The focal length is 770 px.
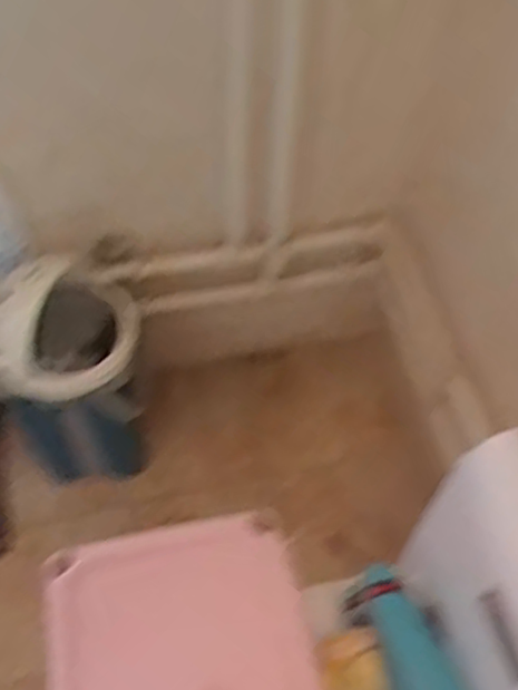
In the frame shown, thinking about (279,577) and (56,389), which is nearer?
(279,577)

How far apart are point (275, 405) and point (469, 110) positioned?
0.65 m

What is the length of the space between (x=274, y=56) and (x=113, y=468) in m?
0.84

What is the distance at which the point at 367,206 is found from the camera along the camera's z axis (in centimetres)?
136.4

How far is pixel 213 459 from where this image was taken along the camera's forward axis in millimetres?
1494

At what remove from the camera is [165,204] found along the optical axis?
1372mm

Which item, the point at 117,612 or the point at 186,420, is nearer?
the point at 117,612

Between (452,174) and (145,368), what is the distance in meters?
0.62

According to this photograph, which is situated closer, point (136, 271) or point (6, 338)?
point (6, 338)

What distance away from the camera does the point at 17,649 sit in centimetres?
129.7

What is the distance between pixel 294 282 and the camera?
1.51m

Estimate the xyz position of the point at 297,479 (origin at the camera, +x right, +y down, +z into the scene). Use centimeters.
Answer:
(7.7, 26.7, 149.1)

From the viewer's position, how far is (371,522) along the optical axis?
141.2 centimetres

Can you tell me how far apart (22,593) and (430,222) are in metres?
0.97

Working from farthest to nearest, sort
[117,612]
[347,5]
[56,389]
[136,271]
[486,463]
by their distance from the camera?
[136,271], [56,389], [347,5], [117,612], [486,463]

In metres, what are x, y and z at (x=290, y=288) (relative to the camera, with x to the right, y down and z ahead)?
(0.061, -0.104, 1.517)

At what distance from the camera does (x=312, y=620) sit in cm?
90.7

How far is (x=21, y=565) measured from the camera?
1.38 meters

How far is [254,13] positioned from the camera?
3.401 ft

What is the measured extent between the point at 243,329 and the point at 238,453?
0.24 metres

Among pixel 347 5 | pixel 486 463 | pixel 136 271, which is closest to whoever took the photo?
pixel 486 463

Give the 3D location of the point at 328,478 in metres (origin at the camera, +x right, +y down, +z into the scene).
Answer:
(0.136, 0.265, 1.491)

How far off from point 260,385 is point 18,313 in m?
0.57
